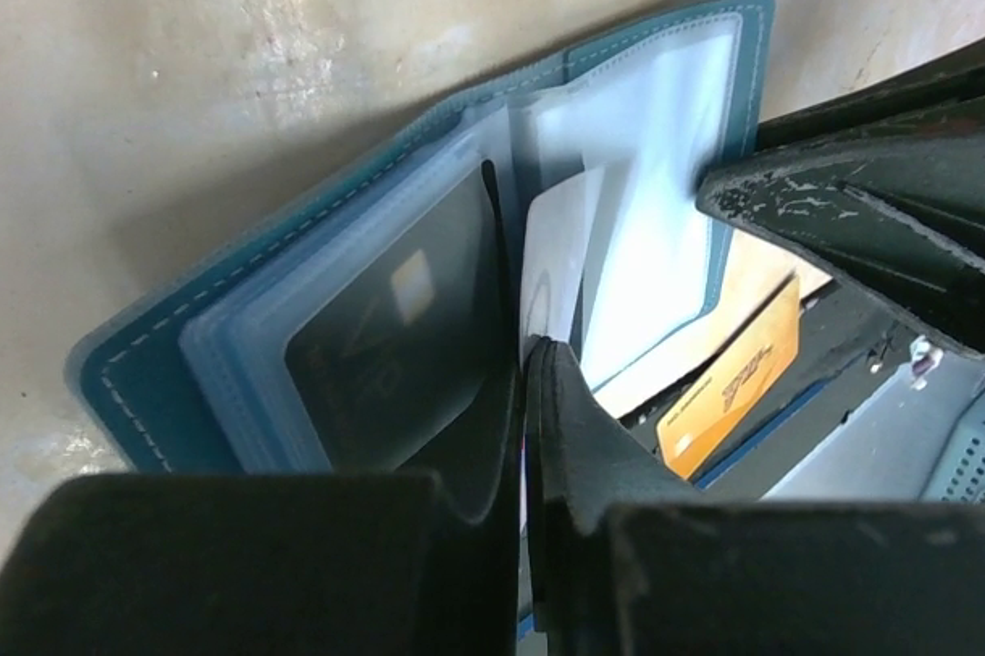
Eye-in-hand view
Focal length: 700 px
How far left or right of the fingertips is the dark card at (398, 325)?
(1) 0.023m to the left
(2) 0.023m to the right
1
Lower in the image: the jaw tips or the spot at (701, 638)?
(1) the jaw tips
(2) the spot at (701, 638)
2
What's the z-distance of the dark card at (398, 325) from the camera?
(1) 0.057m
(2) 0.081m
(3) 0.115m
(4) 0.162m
3
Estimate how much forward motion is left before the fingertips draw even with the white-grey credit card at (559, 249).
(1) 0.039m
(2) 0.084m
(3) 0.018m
3
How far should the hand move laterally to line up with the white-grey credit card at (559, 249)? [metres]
0.005m to the right
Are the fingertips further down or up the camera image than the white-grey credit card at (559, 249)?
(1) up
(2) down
2
